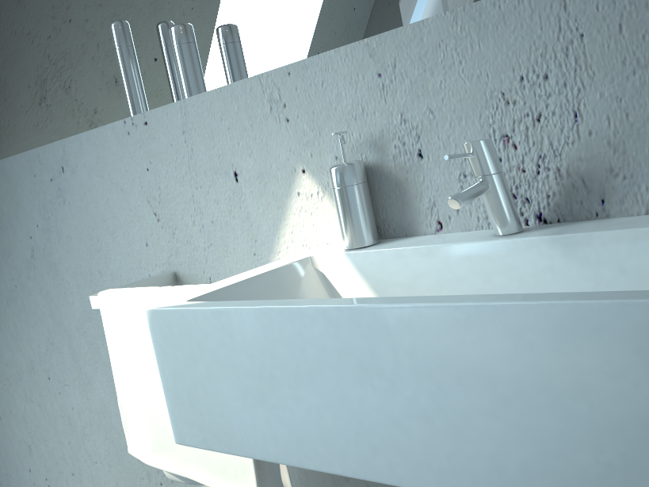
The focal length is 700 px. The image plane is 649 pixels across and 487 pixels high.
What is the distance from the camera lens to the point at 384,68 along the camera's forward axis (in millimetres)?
1126

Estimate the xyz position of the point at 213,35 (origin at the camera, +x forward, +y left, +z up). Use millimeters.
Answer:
(1533, 243, 456)

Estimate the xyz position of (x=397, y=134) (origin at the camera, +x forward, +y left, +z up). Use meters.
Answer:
(1.14, -0.12, 0.18)

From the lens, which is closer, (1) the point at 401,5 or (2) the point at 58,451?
(1) the point at 401,5

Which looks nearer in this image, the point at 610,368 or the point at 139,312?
the point at 610,368

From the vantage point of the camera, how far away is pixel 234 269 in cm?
148

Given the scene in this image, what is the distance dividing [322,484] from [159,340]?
619mm

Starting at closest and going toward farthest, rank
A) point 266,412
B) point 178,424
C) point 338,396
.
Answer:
1. point 338,396
2. point 266,412
3. point 178,424

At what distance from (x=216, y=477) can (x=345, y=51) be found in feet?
2.66

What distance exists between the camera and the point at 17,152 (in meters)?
2.21

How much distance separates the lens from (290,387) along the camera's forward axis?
0.84 meters

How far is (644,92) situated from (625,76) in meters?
0.03

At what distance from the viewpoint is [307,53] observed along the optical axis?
1375mm

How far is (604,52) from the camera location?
902mm

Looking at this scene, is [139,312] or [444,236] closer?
[444,236]

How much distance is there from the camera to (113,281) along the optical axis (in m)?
1.79

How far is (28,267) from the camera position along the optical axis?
2.07 metres

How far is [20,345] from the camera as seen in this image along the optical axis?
87.5 inches

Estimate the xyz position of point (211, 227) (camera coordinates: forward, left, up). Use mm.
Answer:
(1495, 238, 35)

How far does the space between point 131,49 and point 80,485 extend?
1.33 meters

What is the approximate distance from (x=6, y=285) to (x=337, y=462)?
1.70 m

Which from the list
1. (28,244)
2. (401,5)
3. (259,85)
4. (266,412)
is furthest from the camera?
(28,244)

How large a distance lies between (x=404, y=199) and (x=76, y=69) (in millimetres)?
1163
